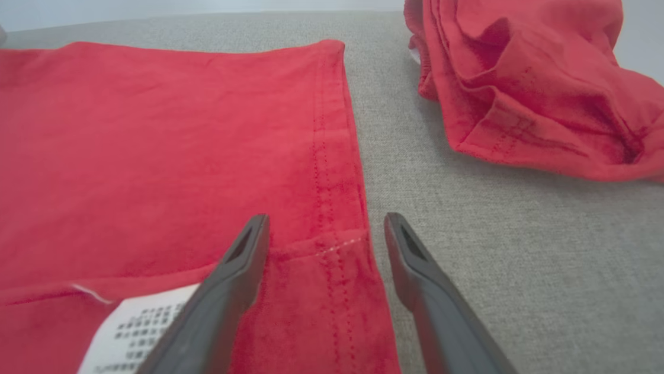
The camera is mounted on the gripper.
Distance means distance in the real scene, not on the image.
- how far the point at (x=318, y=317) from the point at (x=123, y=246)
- The distance is about 8.2 cm.
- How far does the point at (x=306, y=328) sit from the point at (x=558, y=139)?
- Around 12.4 cm, point to point.
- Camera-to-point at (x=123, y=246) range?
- Depth: 11.1 cm.
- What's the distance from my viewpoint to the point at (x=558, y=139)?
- That's 11.9 cm.
